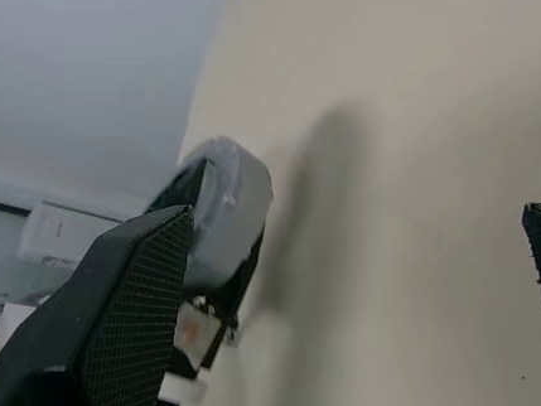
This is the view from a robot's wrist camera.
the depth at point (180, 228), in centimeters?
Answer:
10 centimeters
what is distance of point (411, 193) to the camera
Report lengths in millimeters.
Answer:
236 millimeters
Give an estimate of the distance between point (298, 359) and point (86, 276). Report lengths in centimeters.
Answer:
24 centimeters
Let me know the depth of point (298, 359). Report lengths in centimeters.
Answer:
29 centimeters
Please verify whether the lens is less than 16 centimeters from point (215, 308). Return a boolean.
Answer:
false
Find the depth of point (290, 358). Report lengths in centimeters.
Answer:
30 centimeters
